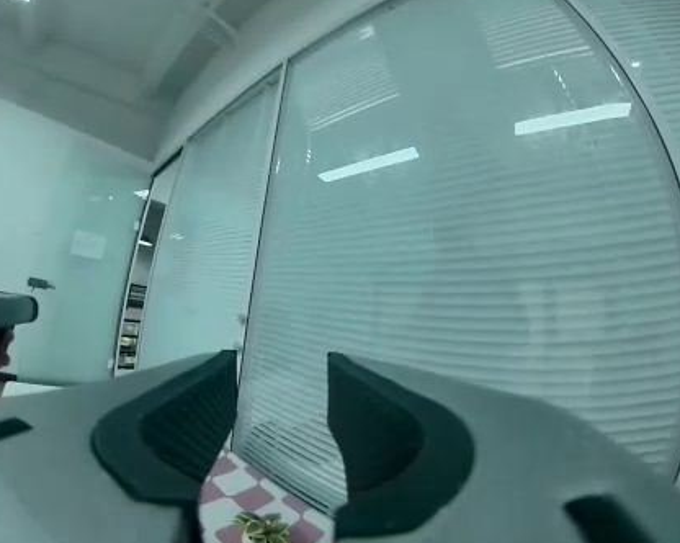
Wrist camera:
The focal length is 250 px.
depth offset the spot at pixel column 175, row 66 relative to the spot at pixel column 412, row 152 (inches) ... 44
depth reading for the spot at pixel column 136, row 115 (inches) ... 70
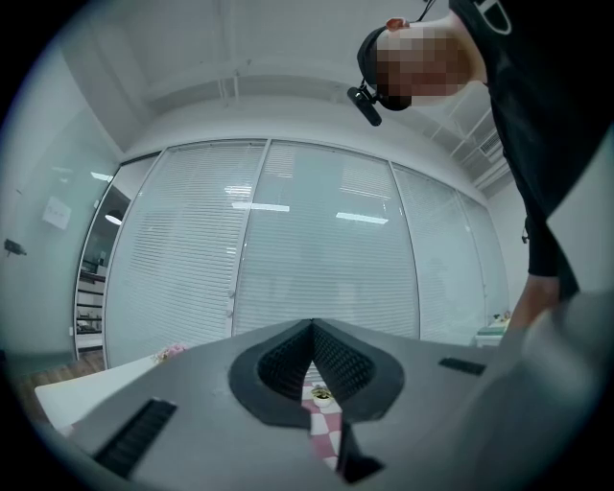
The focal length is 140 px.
depth offset the spot at pixel column 328, row 145 relative to the spot at pixel column 201, row 339 (inches) ... 23
depth reading for the spot at pixel column 285, row 245 (inches) ... 30
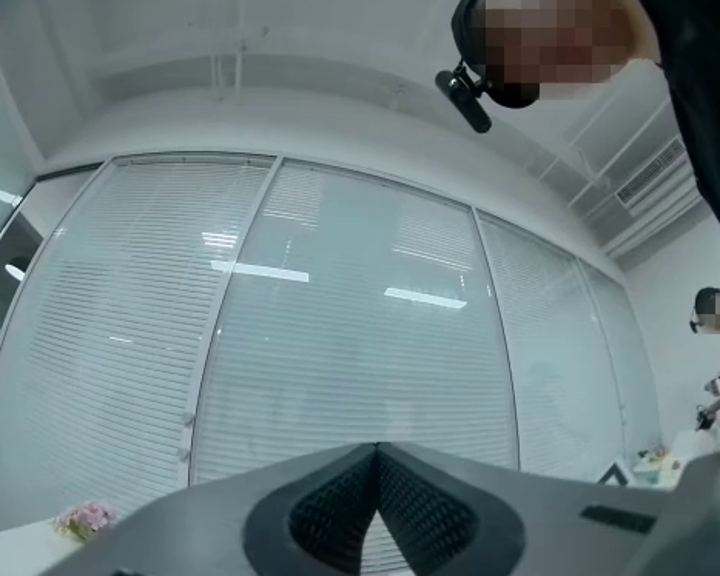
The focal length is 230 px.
depth offset the spot at pixel column 327, row 344 relative to the spot at pixel column 307, row 407 (inches) ... 4
depth reading for the spot at pixel column 578, row 314 (inches) ... 43
